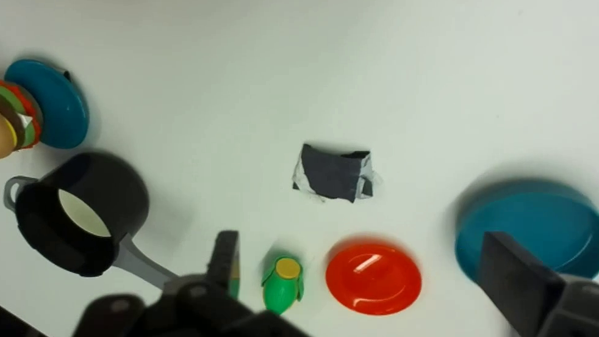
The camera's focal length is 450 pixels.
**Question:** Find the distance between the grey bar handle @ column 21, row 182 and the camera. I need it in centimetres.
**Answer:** 44.4 cm

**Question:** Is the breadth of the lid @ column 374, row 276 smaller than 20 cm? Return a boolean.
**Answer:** True

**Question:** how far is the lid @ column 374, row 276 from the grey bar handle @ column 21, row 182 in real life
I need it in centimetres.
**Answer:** 36.7 cm

